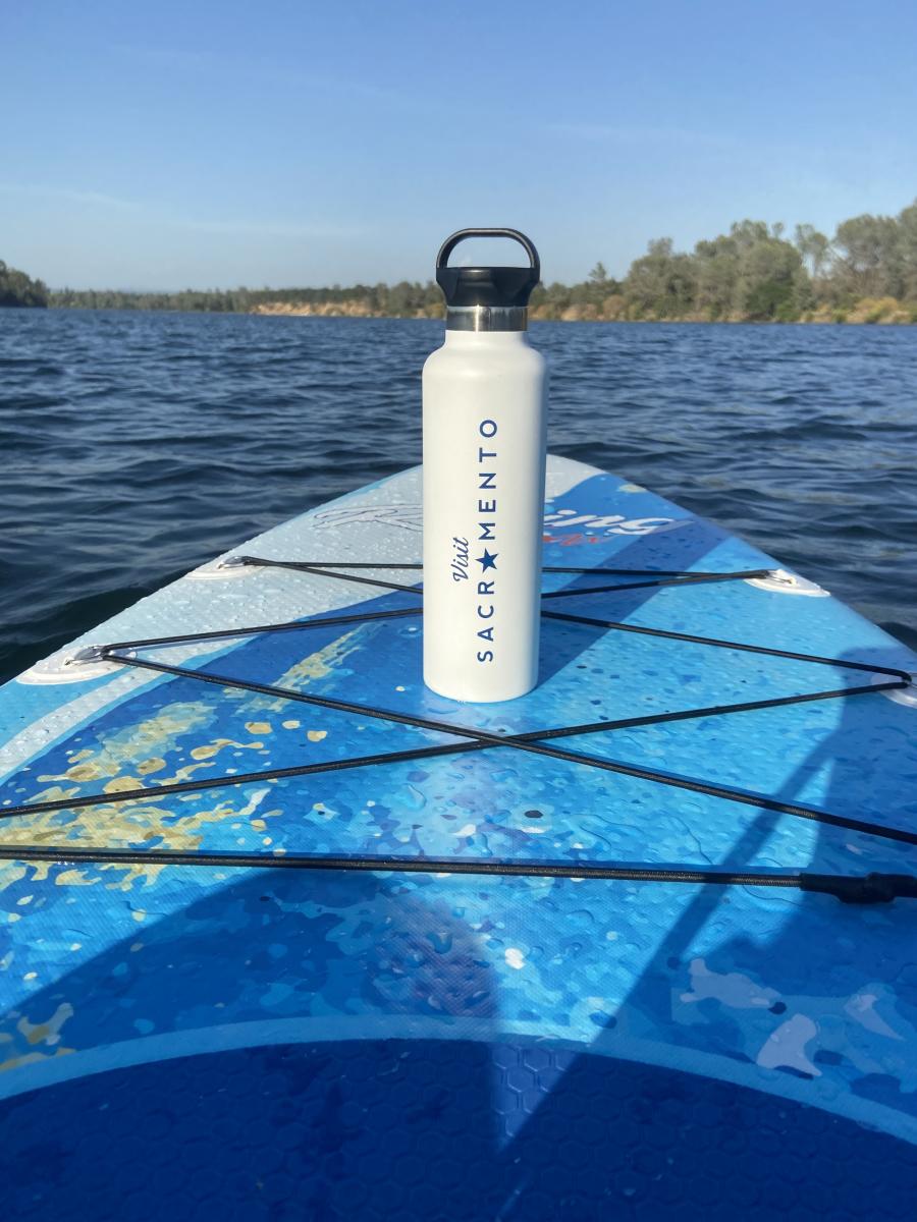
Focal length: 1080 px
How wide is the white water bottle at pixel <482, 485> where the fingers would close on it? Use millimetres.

About 73 millimetres across.

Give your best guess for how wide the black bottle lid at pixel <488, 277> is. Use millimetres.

61 millimetres, roughly.

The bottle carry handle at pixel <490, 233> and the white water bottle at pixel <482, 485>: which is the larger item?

I'd go with the white water bottle.

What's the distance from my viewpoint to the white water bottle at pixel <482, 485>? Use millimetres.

Around 667 millimetres.

